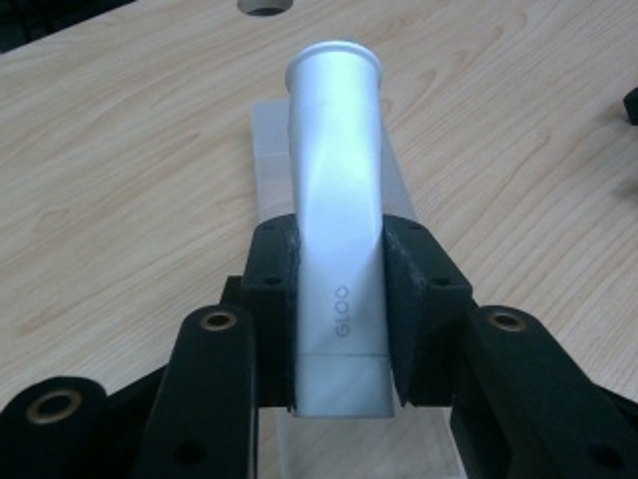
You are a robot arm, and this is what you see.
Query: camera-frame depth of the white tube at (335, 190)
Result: Around 0.10 metres
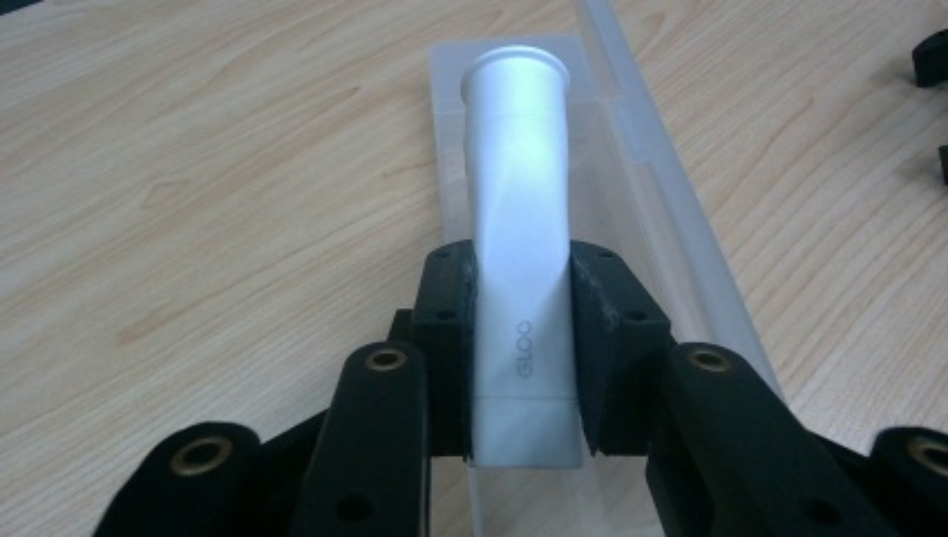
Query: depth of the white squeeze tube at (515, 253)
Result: Around 0.10 metres
